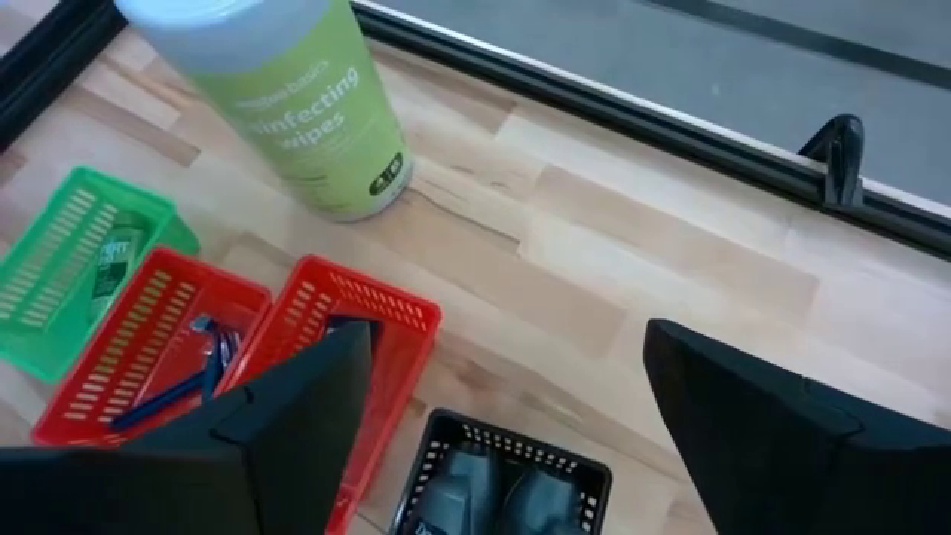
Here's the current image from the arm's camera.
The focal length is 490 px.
Input: What tool-frame translation puts the tip on the black basket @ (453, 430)?
Output: left 2.3 centimetres, down 15.0 centimetres and forward 15.5 centimetres
